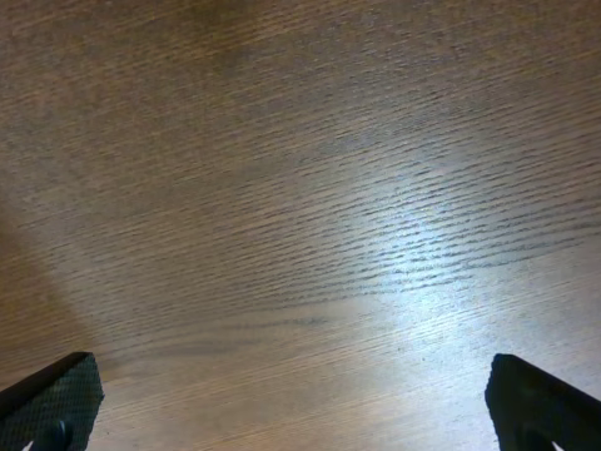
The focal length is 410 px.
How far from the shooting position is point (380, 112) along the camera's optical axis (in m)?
0.153

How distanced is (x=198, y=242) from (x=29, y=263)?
70 millimetres

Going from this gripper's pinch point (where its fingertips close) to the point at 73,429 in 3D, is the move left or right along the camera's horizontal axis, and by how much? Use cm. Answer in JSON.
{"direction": "left", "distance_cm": 4.5}

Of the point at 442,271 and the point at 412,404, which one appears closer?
the point at 442,271

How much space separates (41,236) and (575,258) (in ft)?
0.803

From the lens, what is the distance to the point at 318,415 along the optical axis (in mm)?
240

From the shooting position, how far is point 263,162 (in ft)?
0.512

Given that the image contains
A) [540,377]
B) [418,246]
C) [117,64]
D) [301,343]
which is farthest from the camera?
[301,343]

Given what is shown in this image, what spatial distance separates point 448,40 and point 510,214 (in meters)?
0.084

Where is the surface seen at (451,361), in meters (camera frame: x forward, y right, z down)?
(0.232, 0.085, 0.077)

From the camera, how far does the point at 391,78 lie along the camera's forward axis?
14.7cm

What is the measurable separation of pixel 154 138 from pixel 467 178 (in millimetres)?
127

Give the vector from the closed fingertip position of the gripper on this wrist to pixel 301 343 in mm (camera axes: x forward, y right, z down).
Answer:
(113, 3, 26)

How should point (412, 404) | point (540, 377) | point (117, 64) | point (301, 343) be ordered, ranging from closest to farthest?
1. point (540, 377)
2. point (117, 64)
3. point (301, 343)
4. point (412, 404)

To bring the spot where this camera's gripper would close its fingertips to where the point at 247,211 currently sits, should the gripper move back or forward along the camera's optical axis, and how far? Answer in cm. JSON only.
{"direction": "forward", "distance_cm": 7.1}

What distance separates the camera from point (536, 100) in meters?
0.159

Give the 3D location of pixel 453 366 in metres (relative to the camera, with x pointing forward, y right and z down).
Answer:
(0.234, 0.087, 0.080)

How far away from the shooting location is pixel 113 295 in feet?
0.583

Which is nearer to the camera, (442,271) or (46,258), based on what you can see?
(46,258)

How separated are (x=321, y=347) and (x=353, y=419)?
0.067 meters

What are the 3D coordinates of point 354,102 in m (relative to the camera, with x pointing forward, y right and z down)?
(0.149, 0.020, -0.045)

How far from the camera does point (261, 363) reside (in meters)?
0.212

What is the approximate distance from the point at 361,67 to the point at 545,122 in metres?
0.081

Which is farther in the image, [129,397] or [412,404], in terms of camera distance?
[412,404]

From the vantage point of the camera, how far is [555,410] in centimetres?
7.2

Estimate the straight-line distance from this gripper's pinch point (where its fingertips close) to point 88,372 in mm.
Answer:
45

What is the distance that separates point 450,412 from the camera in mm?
256
